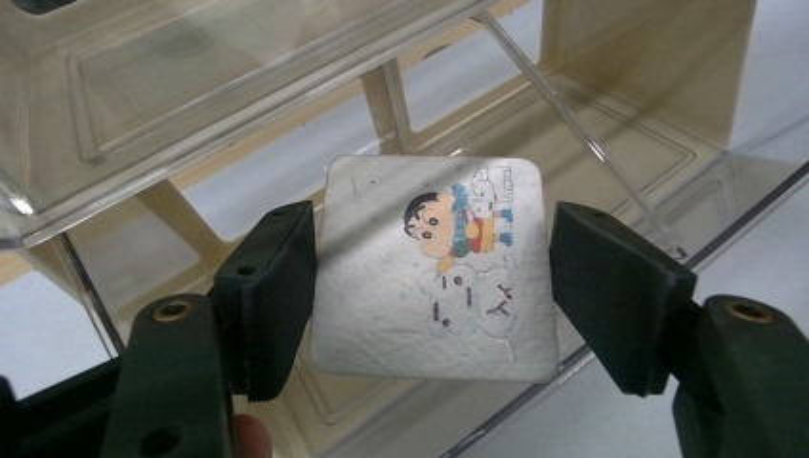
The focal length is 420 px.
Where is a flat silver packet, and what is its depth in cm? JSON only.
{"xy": [434, 266], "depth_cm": 8.9}
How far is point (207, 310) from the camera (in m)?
0.07
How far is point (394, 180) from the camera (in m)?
0.10
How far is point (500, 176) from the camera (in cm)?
9.6
